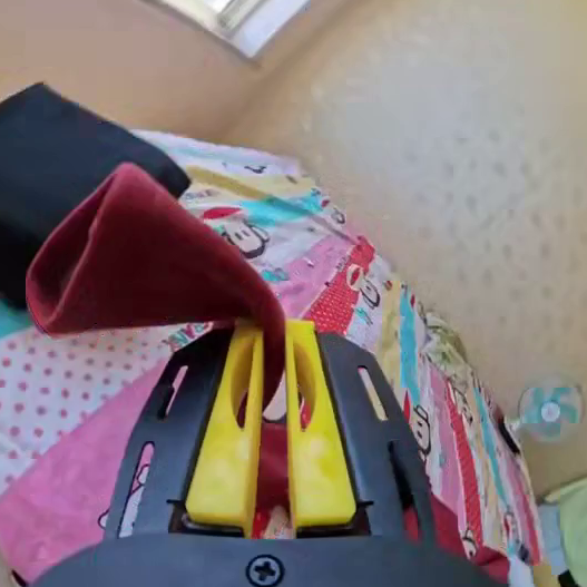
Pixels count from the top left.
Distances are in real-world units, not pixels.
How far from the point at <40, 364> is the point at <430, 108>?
Somewhere around 170 cm.

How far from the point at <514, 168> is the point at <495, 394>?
Somewhere around 123 cm.

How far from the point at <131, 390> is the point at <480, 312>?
Somewhere around 166 cm.

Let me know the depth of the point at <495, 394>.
Estimated at 156 cm.

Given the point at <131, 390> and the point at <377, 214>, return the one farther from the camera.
The more distant is the point at <377, 214>.

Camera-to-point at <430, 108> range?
Its depth is about 131 cm.

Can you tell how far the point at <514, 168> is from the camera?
Looks like 125 cm.

